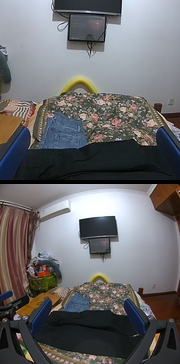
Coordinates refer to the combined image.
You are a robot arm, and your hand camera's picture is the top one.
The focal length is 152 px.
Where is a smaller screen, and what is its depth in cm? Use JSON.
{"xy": [87, 28], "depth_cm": 152.0}
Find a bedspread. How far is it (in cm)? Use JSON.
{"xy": [112, 113], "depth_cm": 92.3}
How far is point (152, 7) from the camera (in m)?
1.57
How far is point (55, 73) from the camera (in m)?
1.70
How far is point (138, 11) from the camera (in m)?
1.58
